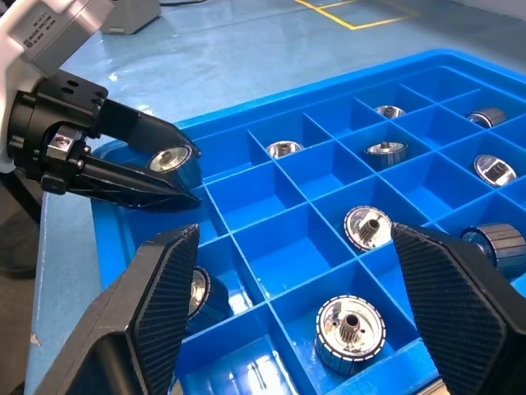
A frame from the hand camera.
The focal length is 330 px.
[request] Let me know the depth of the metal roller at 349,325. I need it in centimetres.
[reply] 17.0 centimetres
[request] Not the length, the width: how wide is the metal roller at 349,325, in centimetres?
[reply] 4.0 centimetres
